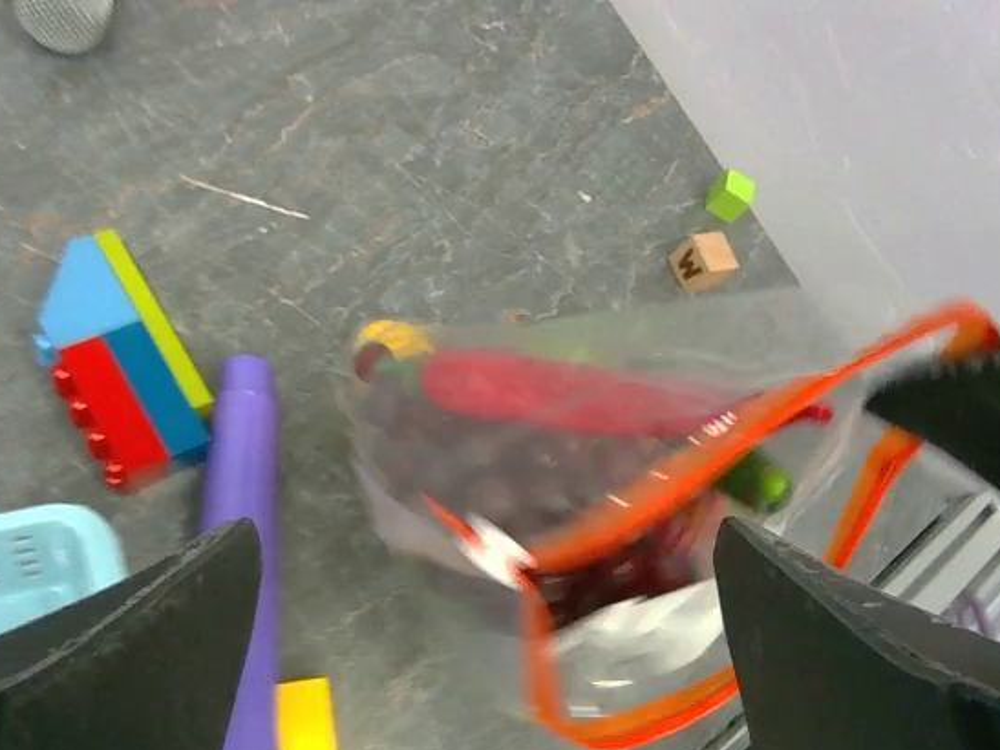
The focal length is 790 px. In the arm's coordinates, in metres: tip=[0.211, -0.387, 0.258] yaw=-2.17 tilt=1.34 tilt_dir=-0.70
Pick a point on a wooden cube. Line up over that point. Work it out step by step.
Wooden cube: pixel (704, 264)
Going straight down, the gripper lands at: (275, 687)
Gap right in the picture ≈ 0.250 m
Gap up in the picture ≈ 0.286 m
Picture right, in the arm's axes = (cos(yaw), sin(yaw)) = (cos(-2.17), sin(-2.17)) = (-0.564, -0.826)
Picture up, in the arm's axes = (-sin(yaw), cos(yaw)) = (0.826, -0.564)
Move = gap right × picture right + gap up × picture up = 0.250 × (-0.564, -0.826) + 0.286 × (0.826, -0.564) = (0.095, -0.368) m
Goal = tip + move = (0.211, -0.387) + (0.095, -0.368) = (0.306, -0.755) m
Distance to move = √(0.095² + (-0.368)²) = 0.380 m
Lined up before moving (within 0.02 m)? 0.380 ≥ 0.02, so no
